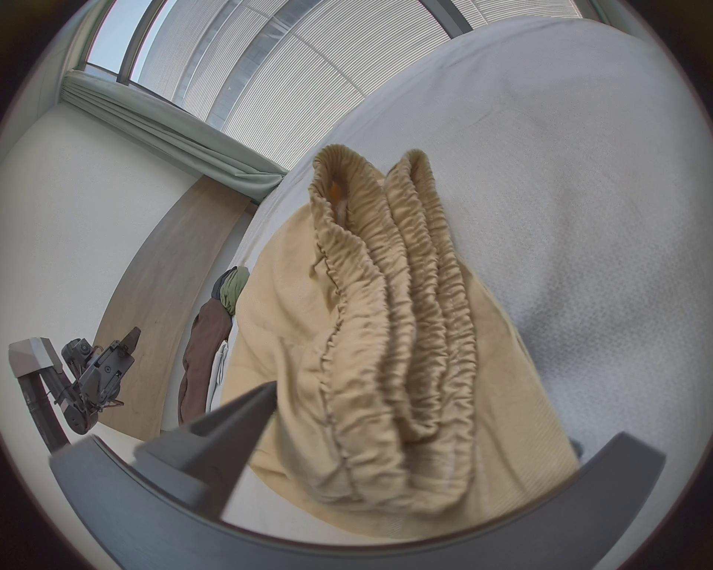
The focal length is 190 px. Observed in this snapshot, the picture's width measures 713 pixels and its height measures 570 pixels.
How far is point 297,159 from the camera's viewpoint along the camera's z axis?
1074mm

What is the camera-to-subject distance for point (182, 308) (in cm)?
70.5

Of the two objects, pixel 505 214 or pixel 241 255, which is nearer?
pixel 505 214

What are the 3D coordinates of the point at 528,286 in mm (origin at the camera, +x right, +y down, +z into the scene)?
(61, 0, 54)

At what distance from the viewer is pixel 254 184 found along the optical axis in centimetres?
103.2

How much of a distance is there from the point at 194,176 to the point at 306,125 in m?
0.81

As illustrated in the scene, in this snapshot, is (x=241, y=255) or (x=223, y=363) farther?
(x=241, y=255)

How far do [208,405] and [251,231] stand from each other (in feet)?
2.38

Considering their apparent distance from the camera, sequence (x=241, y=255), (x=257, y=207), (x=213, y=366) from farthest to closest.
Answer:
(x=257, y=207), (x=241, y=255), (x=213, y=366)

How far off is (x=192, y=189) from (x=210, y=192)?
114mm

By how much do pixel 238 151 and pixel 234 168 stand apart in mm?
105

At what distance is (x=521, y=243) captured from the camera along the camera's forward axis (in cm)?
6.0

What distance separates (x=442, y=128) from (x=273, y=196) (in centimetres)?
92.8

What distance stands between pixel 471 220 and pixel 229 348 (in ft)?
1.38

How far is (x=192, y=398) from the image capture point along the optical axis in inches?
12.03

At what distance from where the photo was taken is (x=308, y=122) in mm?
893

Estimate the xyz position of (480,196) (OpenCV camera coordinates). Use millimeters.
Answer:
(63, -45, 81)

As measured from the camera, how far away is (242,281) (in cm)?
40.1

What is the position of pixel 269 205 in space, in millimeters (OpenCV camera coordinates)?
(-375, -345, 754)

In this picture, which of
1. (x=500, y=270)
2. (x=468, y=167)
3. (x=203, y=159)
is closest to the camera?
(x=500, y=270)

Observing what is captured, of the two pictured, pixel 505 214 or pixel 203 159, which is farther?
pixel 203 159

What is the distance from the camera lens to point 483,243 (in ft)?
0.24

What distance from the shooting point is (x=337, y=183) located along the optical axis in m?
0.11
